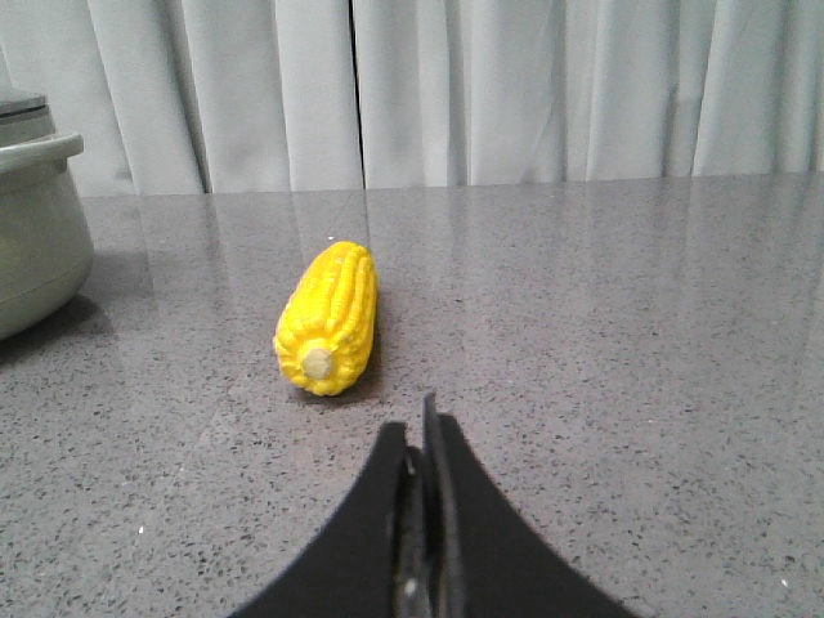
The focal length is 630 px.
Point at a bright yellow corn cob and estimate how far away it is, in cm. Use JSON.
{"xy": [325, 334], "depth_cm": 30.7}
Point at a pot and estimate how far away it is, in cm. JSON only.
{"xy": [46, 250], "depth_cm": 39.5}
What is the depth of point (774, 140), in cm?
73.7
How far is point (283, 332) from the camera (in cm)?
31.1
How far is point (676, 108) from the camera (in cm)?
73.0
